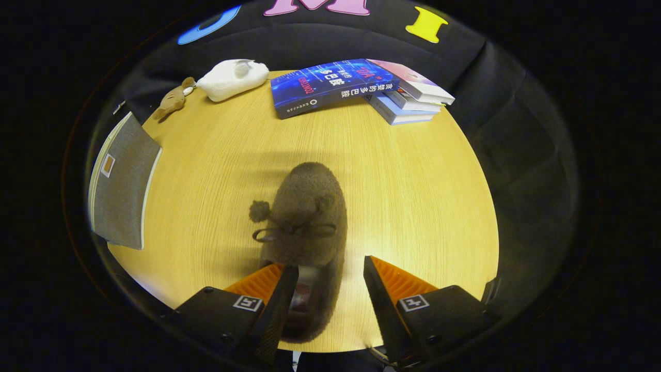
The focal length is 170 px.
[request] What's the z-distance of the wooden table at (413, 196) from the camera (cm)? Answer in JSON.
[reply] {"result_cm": 24.4}
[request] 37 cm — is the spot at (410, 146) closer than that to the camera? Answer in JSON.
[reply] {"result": true}
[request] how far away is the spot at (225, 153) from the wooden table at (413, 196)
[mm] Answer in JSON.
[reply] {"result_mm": 328}
